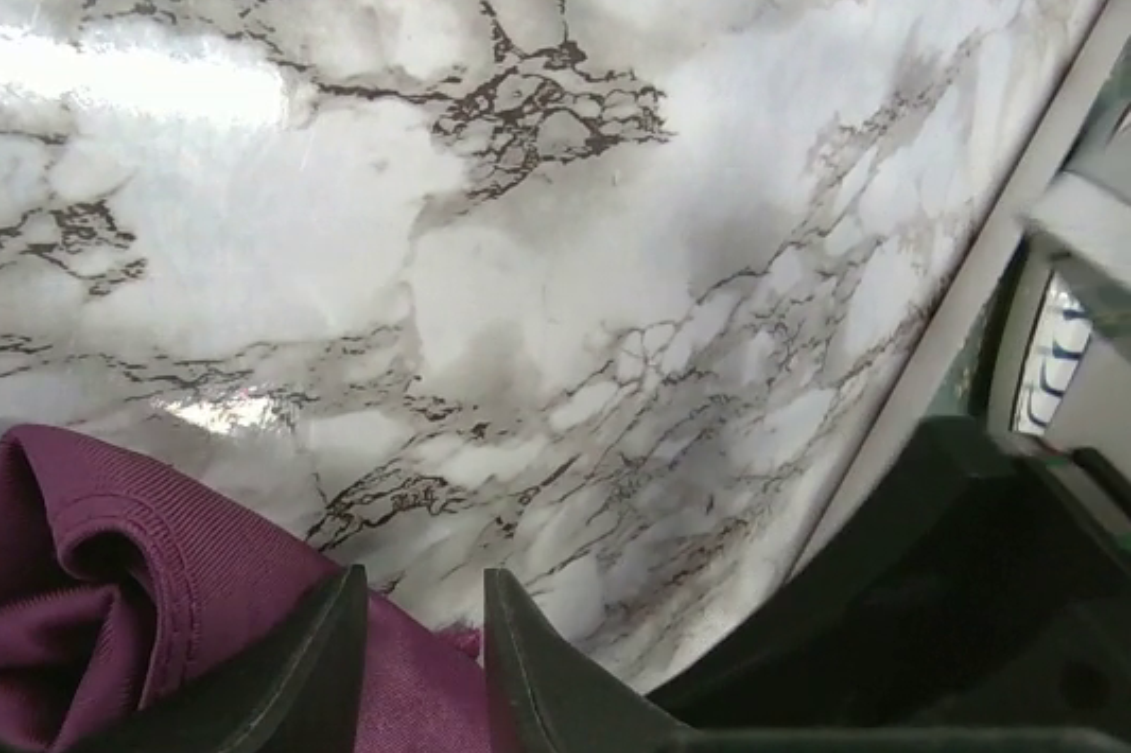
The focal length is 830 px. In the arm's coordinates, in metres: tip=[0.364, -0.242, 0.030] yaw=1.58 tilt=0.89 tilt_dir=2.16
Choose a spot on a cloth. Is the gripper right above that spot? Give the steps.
Cloth: at (92, 580)
Going straight down, the gripper lands at: (373, 561)
Gap right in the image: about -0.055 m
Gap up in the image: about 0.024 m (as if seen from straight overhead; perspective puts the point's pixel below the landing spot)
Image right, in the arm's axes = (cos(yaw), sin(yaw)) = (cos(1.58), sin(1.58)) = (-0.009, 1.000)
Image up, in the arm's axes = (-sin(yaw), cos(yaw)) = (-1.000, -0.009)
Move = gap right * image right + gap up * image up = -0.055 * (-0.009, 1.000) + 0.024 * (-1.000, -0.009) = (-0.024, -0.055) m
New position = tip + move = (0.364, -0.242) + (-0.024, -0.055) = (0.340, -0.297) m
Length of the move = sqrt((-0.024)^2 + (-0.055)^2) = 0.060 m
Lined up (within 0.02 m)? 0.060 >= 0.02, so no
